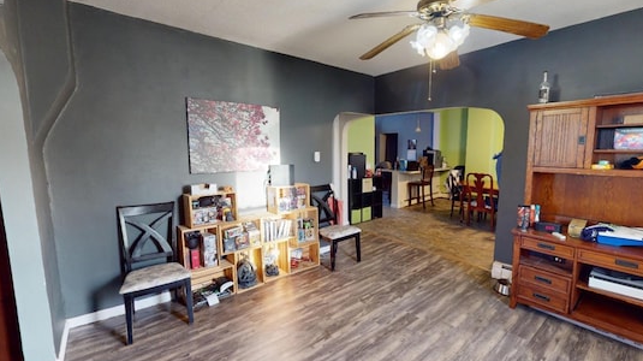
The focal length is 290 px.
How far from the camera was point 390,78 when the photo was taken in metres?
4.42

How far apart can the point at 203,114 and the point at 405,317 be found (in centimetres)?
284

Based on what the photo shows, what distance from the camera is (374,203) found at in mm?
5941

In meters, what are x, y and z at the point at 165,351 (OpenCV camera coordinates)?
(-1.16, 1.29, 2.25)

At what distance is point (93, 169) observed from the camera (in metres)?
2.64

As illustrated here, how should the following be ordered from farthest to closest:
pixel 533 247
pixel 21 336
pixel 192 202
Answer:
pixel 192 202 → pixel 533 247 → pixel 21 336

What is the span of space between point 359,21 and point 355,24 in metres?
0.10

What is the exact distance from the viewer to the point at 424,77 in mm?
3855

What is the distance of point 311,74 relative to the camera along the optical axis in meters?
3.92

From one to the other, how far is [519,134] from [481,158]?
453 cm

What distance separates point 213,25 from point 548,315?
417 cm

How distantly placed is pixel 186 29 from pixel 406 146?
7140 mm

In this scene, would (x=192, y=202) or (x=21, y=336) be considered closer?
(x=21, y=336)

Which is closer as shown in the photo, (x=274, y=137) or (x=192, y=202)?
(x=192, y=202)

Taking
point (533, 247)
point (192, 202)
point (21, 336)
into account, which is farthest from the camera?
point (192, 202)

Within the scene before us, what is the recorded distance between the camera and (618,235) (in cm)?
210

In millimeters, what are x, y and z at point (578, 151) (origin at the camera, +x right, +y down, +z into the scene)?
(2222, -253, 2283)

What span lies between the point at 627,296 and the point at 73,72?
15.6 feet

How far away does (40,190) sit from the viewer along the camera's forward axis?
7.16 ft

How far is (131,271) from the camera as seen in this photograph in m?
2.71

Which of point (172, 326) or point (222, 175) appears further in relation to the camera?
point (222, 175)

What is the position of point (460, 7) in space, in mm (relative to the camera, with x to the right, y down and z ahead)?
(796, -975, 1561)

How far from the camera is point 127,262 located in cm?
267
